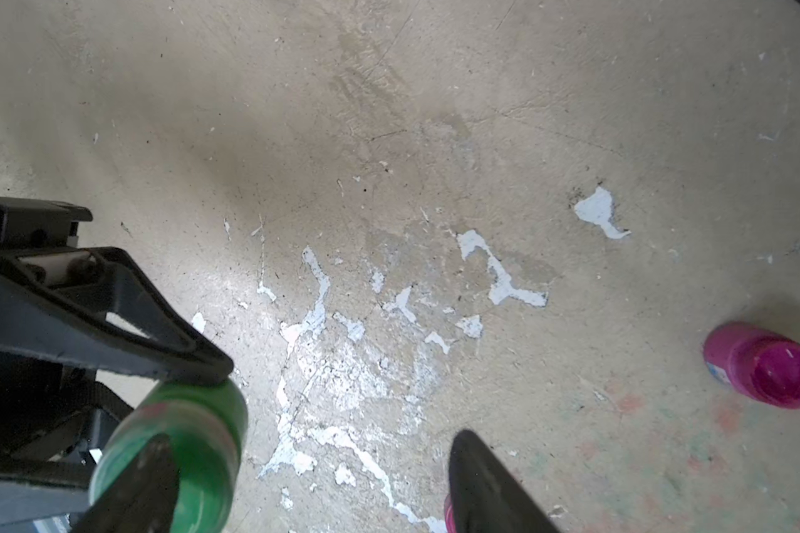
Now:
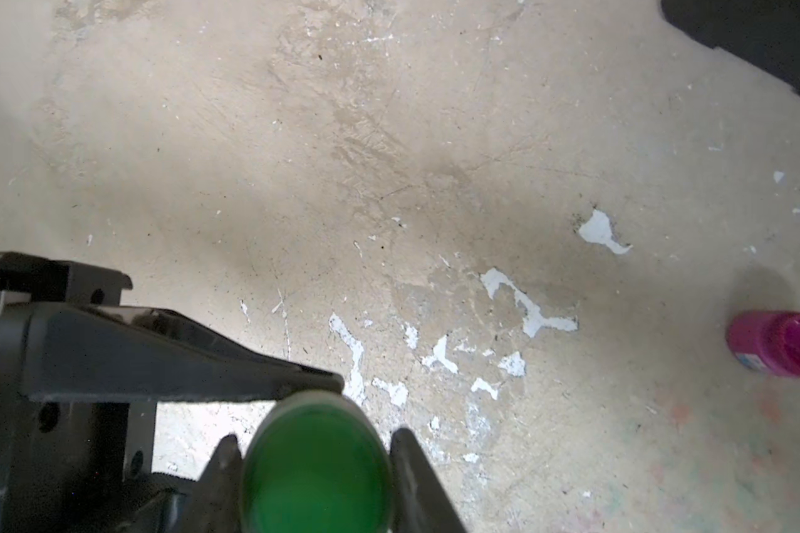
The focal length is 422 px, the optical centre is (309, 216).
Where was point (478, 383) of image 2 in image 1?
[432, 336]
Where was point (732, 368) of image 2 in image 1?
[699, 375]
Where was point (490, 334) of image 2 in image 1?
[455, 294]
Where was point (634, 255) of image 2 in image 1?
[629, 243]
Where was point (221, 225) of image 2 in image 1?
[213, 142]
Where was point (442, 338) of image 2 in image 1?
[406, 288]
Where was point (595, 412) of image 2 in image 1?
[541, 385]
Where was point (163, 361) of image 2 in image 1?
moved
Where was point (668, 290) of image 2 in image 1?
[654, 285]
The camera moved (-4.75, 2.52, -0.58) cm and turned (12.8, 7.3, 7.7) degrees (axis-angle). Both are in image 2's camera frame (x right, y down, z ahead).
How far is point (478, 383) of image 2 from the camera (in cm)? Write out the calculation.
Match in image 1: (432, 336)
Lens distortion: small, but non-square pixels can throw off triangulation
Depth ≈ 26.6 cm
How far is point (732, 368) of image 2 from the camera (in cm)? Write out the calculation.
Match in image 1: (699, 375)
Lens distortion: small, but non-square pixels can throw off triangulation
Depth ≈ 24.8 cm
